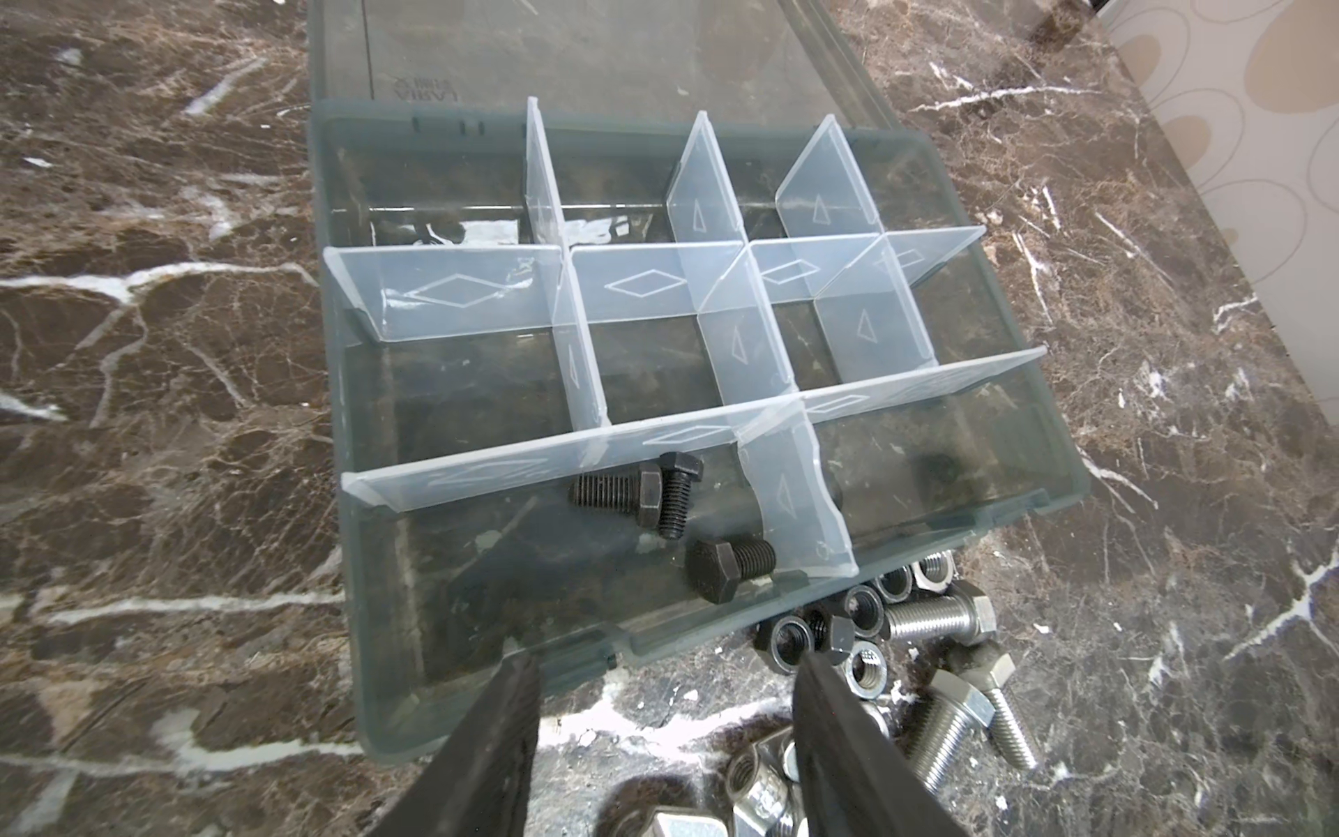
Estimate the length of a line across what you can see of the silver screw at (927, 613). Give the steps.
Actual size ≈ 4.9 cm
Edges: (886, 613), (994, 613)
Size in pixels = 994 - 886 = 108 px
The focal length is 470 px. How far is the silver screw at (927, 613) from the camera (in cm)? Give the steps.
Depth = focal length · actual size / size in pixels = 470 · 4.9 / 108 = 21.3 cm
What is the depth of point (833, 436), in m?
0.241
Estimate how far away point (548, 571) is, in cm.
18.4
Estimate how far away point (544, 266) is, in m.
0.169
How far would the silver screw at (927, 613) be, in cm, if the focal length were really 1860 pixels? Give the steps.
Depth = focal length · actual size / size in pixels = 1860 · 4.9 / 108 = 84.4 cm
